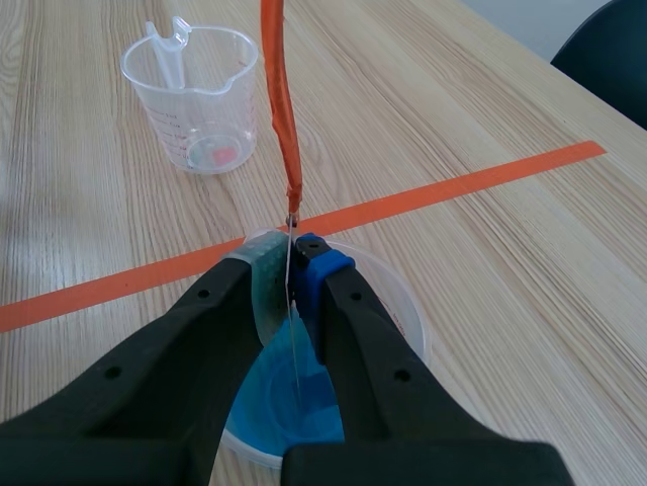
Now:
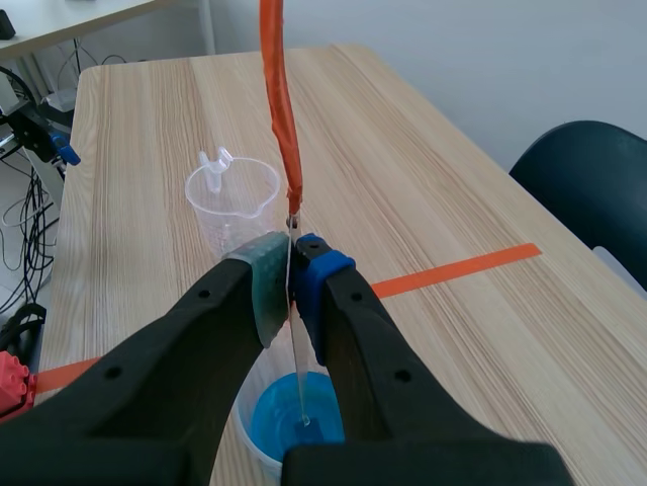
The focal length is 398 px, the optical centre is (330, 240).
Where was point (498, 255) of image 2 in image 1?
[551, 156]
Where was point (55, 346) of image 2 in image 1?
out of view
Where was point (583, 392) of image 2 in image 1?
out of view
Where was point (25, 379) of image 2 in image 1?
out of view
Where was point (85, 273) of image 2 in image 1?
[1, 197]
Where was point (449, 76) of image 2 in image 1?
out of view
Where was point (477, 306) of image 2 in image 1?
[532, 217]
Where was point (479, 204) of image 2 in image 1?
[519, 98]
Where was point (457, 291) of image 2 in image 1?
[503, 199]
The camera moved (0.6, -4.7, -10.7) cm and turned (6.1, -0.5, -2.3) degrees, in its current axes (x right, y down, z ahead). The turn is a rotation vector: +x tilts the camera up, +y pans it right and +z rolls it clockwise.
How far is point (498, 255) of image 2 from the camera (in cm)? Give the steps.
Same point in image 1: (551, 156)
Lens distortion: small
With the camera's turn undone = (551, 156) rotated by (-6.1, 0.5, 2.3) degrees = (554, 208)
Parallax in x = 554 - 498 = 56 px
Pixels from centre = 554 - 330 = 224 px
Depth = (focal length · move right - pixels from centre · move ahead) / parallax = (398 · 0.6 - 224 · (-10.7)) / 56 = (238.8 - (-2396.8)) / 56 = 2635.6 / 56 = 47.1 cm
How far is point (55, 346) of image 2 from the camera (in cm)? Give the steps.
Same point in image 1: out of view, so can't triangulate
Depth ≈ 36.2 cm
